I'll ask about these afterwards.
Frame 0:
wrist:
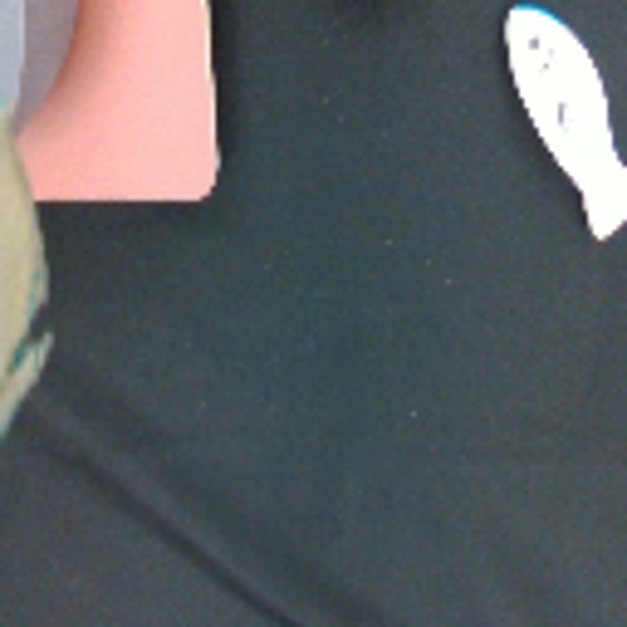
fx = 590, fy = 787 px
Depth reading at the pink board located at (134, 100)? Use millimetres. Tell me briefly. 271 millimetres from the camera.
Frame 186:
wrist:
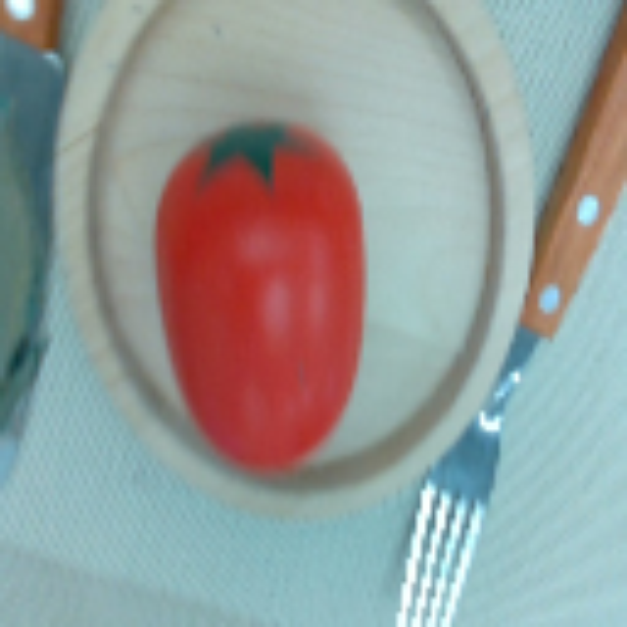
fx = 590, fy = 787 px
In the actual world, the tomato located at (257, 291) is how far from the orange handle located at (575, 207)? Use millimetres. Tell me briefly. ~105 millimetres
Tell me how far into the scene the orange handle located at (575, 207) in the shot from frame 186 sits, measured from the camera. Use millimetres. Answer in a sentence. It's roughly 188 millimetres from the lens.
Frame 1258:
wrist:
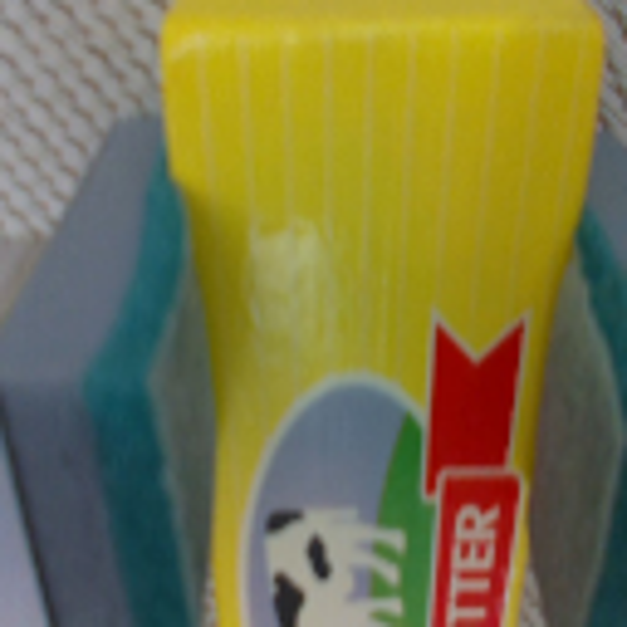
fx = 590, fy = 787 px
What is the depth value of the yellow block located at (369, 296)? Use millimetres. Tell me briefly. Maybe 53 millimetres.
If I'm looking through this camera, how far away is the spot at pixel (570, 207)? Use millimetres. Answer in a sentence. I'd say 50 millimetres.
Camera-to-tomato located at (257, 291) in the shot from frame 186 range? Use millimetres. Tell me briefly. About 150 millimetres.
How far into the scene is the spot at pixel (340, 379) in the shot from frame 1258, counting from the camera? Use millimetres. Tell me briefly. 56 millimetres from the camera.
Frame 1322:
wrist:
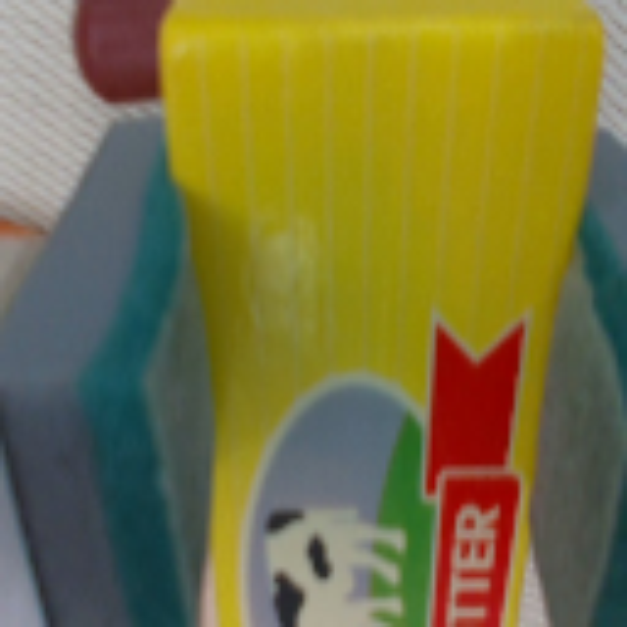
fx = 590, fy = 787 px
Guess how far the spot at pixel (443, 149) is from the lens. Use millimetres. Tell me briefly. 68 millimetres, roughly.
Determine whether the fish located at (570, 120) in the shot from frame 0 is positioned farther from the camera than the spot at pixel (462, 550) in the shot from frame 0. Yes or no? no
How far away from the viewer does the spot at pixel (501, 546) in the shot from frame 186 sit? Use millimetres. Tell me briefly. 232 millimetres.
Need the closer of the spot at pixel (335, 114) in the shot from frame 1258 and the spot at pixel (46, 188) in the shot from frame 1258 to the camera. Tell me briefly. the spot at pixel (335, 114) in the shot from frame 1258
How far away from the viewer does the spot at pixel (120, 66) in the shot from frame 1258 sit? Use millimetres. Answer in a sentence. It's about 64 millimetres away.
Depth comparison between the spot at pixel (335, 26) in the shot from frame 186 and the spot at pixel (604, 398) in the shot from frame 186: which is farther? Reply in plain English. The spot at pixel (604, 398) in the shot from frame 186, by depth.
